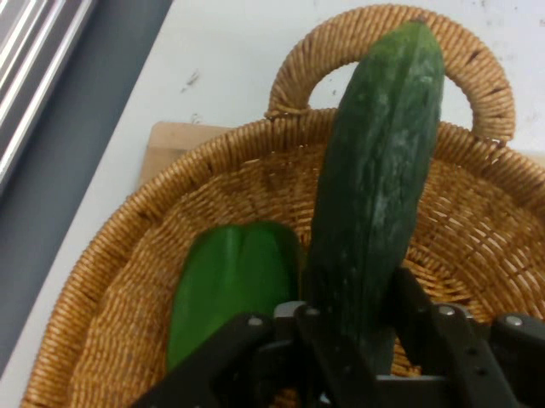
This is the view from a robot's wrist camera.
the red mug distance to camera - No red mug in this image
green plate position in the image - No green plate in view
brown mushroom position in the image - Not found
